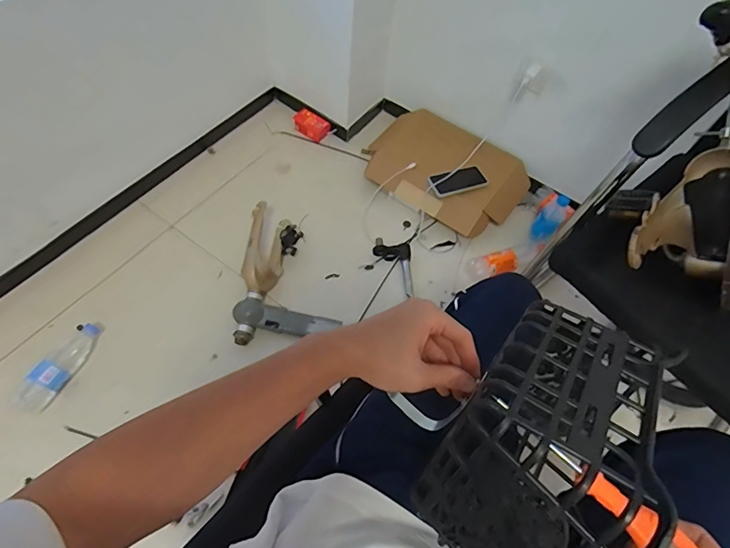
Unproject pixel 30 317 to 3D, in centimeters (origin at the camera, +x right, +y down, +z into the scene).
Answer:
(-79.0, 10.3, 106.3)

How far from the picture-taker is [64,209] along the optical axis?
113.5cm

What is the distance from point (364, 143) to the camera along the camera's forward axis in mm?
1451

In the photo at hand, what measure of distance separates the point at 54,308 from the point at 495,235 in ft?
3.826

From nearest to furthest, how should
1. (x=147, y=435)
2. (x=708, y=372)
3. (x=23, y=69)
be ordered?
(x=147, y=435) → (x=708, y=372) → (x=23, y=69)

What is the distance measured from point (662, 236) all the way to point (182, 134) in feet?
3.973

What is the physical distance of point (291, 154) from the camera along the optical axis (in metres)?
1.395

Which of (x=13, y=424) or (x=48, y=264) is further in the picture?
(x=48, y=264)

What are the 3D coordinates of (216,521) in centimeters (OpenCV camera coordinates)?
(-17.6, 29.4, 53.5)

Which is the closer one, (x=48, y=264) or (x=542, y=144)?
(x=48, y=264)

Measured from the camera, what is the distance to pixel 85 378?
1026mm

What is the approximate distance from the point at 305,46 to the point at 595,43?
2.838 feet

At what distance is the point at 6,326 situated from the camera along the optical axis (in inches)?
41.18

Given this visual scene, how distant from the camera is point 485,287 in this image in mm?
647

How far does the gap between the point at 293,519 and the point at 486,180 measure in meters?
1.054

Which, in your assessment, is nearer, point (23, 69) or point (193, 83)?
point (23, 69)

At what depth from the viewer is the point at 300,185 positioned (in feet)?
4.424

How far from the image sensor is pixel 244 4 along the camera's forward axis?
124.2 cm

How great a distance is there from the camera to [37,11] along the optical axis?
0.853m

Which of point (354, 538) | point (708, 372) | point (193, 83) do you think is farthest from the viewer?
point (193, 83)

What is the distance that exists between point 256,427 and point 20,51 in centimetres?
95.9

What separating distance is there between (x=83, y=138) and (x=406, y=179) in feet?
2.719

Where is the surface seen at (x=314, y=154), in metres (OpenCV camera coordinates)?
(-0.158, -0.373, 1.407)
